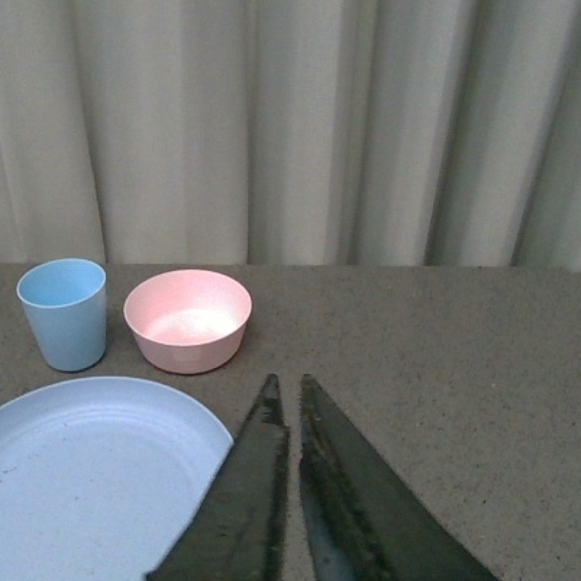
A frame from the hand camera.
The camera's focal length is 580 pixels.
**Question:** After a pan to centre the bowl at x=187, y=316 that stops halfway, on which side of centre does the bowl at x=187, y=316 remain, left or right?
1) left 2) right
**Answer:** 1) left

**Question:** For a person standing where the camera is and facing the same way, which hand, left or right, is nearer to the cup?
1) left 2) right
**Answer:** 1) left

